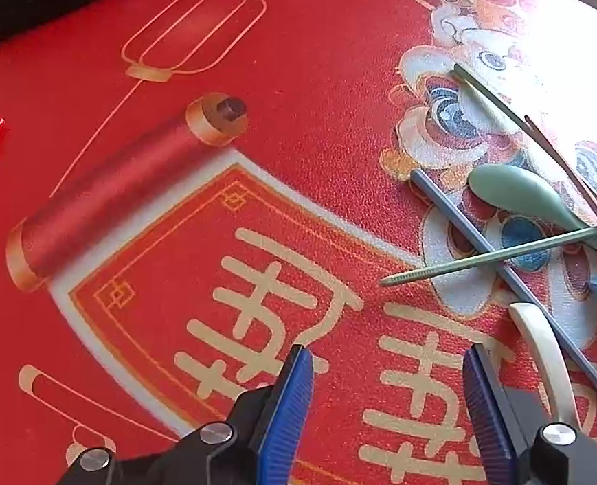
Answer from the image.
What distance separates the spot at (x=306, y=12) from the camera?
32.9 cm
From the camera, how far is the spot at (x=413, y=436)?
17.0 cm
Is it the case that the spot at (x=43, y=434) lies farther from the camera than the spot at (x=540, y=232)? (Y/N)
N
